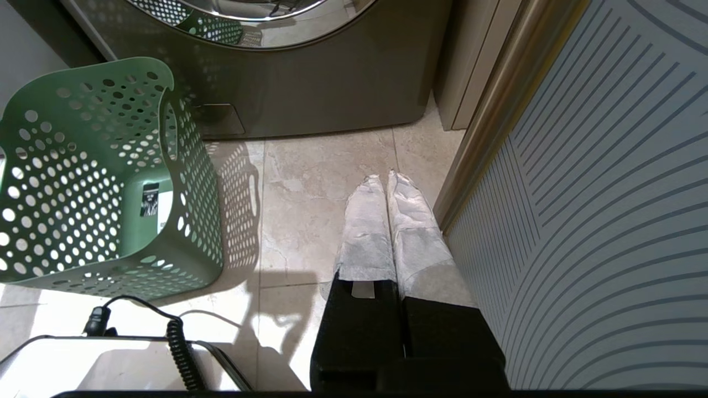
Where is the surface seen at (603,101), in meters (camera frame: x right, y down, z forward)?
(0.173, -0.069, 0.248)

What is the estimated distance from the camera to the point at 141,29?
627 mm

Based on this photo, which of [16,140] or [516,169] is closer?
[516,169]

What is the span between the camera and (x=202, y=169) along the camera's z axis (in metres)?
0.715

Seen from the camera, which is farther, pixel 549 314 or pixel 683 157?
pixel 549 314

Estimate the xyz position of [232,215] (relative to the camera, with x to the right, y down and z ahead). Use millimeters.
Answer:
(-289, 35, 832)

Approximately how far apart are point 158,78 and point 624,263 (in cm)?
75.4

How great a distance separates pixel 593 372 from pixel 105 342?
21.79 inches

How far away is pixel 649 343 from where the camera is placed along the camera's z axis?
22.5cm

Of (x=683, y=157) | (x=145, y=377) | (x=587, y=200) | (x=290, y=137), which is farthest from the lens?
(x=290, y=137)

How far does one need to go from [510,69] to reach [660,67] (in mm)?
80

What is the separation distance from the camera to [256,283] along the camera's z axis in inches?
29.89

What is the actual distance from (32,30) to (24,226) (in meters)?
0.355

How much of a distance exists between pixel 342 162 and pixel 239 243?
1.025ft

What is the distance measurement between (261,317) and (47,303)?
457 mm

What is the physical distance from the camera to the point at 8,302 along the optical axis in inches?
29.17

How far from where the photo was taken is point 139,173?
2.789 feet

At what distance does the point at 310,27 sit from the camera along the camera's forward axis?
0.628 meters

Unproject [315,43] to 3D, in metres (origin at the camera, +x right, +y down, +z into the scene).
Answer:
(-0.078, -0.295, 0.667)

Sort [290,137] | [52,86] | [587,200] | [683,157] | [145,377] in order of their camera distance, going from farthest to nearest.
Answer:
[290,137]
[52,86]
[145,377]
[587,200]
[683,157]

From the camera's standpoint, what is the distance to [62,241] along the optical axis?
62.9 centimetres

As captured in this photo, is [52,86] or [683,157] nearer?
[683,157]

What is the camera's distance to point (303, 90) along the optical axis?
0.774 m
